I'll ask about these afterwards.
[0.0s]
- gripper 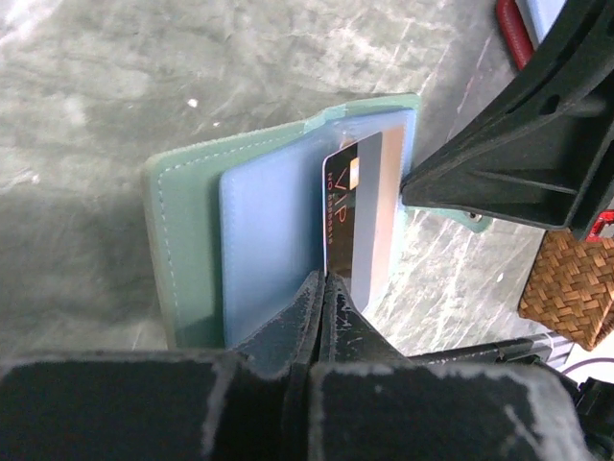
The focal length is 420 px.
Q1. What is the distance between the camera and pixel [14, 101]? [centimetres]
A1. 11.4 centimetres

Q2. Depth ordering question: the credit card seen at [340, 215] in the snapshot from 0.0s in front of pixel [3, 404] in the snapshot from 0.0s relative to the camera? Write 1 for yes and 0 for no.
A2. 0

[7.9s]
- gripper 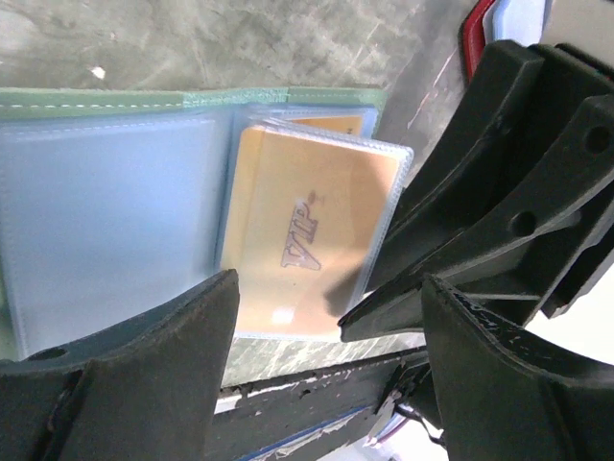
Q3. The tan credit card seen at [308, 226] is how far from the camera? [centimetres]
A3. 15.1 centimetres

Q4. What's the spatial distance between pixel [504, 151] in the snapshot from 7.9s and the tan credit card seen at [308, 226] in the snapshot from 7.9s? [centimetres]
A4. 8.3 centimetres

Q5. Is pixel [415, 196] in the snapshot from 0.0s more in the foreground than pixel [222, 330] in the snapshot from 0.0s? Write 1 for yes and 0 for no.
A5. 0

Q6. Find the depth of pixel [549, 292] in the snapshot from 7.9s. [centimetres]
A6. 15.3 centimetres

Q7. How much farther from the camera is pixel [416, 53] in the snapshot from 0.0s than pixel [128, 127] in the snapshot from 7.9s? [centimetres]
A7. 7.8 centimetres

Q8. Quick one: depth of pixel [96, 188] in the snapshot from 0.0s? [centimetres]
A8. 13.3 centimetres

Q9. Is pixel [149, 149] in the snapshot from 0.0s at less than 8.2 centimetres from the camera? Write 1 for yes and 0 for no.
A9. 0

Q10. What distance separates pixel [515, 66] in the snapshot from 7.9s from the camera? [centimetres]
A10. 13.7 centimetres

